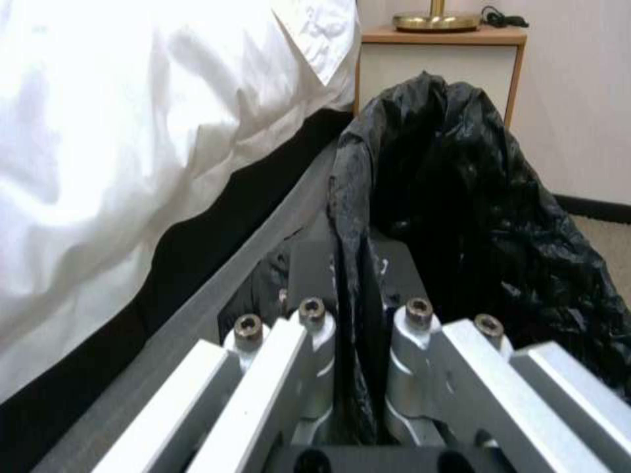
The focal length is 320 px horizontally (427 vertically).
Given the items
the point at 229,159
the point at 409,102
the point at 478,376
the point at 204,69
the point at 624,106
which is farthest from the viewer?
the point at 624,106

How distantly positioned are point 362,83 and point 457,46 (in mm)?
243

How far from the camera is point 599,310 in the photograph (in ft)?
0.741

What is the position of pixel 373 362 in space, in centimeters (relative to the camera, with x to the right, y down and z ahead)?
(1.9, 3.0, 10.1)

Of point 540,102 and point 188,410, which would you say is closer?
point 188,410

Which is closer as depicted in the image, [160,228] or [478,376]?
[478,376]

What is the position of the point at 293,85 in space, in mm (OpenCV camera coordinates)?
(-38, -205, 585)

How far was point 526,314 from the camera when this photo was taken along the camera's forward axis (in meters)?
0.244

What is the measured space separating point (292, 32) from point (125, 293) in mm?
429

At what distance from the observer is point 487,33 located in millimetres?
748

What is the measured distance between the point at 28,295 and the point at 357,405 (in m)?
0.267

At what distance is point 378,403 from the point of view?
0.337ft

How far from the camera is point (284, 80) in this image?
559mm

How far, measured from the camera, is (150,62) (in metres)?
0.326

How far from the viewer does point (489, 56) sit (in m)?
0.737

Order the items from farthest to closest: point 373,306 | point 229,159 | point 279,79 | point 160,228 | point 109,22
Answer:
1. point 279,79
2. point 229,159
3. point 160,228
4. point 109,22
5. point 373,306

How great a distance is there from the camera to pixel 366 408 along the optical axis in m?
0.104

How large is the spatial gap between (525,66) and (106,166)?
114.7cm

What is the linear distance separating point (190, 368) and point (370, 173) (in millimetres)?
99

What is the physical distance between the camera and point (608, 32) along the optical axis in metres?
0.883

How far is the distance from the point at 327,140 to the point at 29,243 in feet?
2.572

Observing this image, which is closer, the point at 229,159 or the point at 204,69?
the point at 204,69

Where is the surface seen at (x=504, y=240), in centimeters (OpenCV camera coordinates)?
(14.6, 0.3, 24.4)
